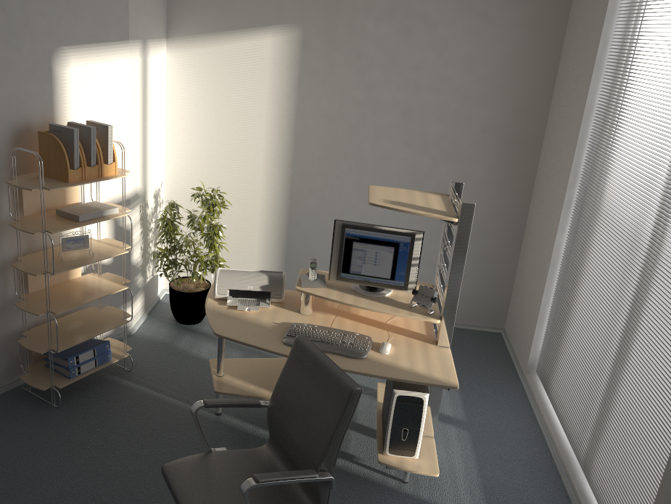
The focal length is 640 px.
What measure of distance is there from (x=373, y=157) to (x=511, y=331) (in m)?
1.84

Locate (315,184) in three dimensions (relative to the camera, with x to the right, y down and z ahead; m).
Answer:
(-0.17, -0.55, 5.27)

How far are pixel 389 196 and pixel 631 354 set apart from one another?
1.50 meters

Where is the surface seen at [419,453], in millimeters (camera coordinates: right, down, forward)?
(474, 1135, 3644)

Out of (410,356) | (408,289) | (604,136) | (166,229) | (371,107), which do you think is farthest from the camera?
(371,107)

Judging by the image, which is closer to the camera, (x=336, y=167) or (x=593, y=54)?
(x=593, y=54)

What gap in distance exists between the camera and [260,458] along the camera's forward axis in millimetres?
2901

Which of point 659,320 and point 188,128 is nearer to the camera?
point 659,320

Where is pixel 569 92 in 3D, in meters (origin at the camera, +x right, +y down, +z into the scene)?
(1.64, -1.11, 4.52)

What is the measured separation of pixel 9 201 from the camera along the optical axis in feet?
12.0

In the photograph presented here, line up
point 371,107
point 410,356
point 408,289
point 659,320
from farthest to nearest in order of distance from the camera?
point 371,107
point 408,289
point 410,356
point 659,320

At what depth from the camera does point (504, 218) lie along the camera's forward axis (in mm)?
5265

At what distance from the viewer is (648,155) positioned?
332cm

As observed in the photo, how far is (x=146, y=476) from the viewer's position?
11.3ft

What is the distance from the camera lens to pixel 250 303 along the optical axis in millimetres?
3882

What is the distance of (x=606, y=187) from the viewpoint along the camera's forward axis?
12.6ft

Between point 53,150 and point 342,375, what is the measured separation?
2.20 metres

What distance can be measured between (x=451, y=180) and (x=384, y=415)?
4.68 feet

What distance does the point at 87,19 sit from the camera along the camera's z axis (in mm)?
3884

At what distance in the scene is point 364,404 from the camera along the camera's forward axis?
431 cm

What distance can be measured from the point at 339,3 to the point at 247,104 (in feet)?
3.43

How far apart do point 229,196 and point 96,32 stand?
1.76 meters

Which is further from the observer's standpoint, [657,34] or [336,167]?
[336,167]
